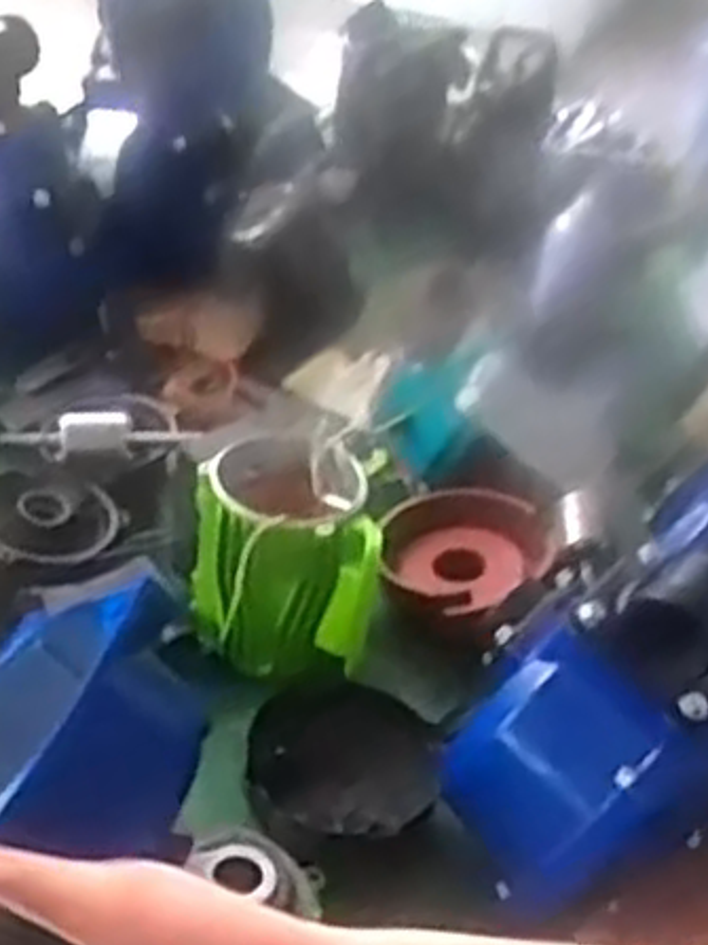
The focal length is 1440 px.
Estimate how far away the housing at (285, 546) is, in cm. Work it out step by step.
Opposite edges: (285, 437), (285, 684)
Real span ≈ 19.5 cm
Apparent span = 684 - 437 = 247 px
Distance from the camera = focal length * real span / apparent span = 1440 * 19.5 / 247 = 113.7 cm
